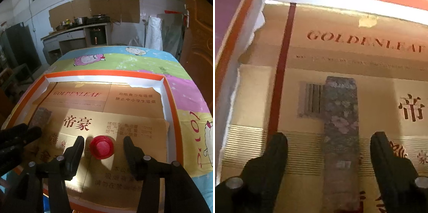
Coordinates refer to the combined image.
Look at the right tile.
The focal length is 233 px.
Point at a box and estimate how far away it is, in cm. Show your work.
Pixel: (340, 139)
Opposite edges: (322, 146), (359, 146)
Apparent size = 359 − 322 = 37 px
True size ≈ 2.1 cm
Depth = focal length × true size / apparent size = 233 × 2.1 / 37 = 13.2 cm
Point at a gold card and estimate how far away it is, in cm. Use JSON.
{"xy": [424, 79], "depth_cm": 18.8}
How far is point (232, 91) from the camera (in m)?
0.151
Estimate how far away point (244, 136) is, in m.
0.135
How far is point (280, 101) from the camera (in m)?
0.154
